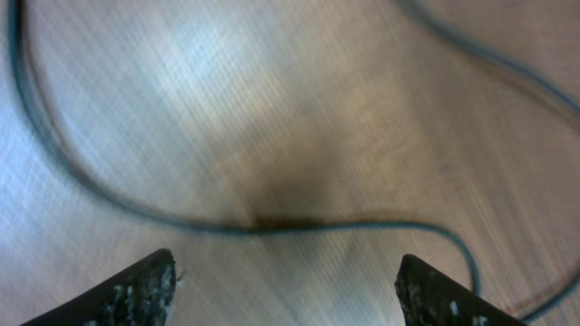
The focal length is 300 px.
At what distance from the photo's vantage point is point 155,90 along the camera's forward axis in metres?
0.13

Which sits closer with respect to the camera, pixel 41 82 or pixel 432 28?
pixel 41 82

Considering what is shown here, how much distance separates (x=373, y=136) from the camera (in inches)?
6.05

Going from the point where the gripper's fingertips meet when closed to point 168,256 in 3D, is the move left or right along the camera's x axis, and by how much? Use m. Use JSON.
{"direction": "left", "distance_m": 0.037}

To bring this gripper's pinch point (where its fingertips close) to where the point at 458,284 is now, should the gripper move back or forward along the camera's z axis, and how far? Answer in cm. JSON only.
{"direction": "back", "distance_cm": 2.3}

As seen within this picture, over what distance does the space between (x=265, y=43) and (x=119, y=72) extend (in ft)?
0.22

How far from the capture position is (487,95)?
163 millimetres

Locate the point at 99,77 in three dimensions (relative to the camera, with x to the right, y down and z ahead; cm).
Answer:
(-8.3, -3.8, 12.7)

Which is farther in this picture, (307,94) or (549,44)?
(549,44)

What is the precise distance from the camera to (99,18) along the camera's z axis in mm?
124

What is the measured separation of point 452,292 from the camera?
6.8 centimetres

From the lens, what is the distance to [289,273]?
0.16 meters

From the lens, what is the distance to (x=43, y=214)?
0.426 ft

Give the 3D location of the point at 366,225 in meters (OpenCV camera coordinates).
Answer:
(0.041, 0.034, 0.160)

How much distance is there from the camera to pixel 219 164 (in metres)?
0.14

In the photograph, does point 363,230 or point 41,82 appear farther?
point 363,230

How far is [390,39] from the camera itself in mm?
148

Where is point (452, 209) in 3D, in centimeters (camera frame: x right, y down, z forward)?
(9.4, 2.6, 16.9)

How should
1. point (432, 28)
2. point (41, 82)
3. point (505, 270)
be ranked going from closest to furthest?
point (41, 82), point (432, 28), point (505, 270)

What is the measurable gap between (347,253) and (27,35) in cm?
17.7

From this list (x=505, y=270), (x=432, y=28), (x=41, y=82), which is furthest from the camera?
(x=505, y=270)

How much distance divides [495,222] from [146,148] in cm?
19.9

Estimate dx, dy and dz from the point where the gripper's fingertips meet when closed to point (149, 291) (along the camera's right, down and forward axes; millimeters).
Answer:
(-37, 1, -16)

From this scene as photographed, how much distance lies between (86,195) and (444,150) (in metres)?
0.18

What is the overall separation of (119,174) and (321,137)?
97 millimetres

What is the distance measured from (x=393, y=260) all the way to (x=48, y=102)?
0.19 m

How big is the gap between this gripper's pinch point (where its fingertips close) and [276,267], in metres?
0.06
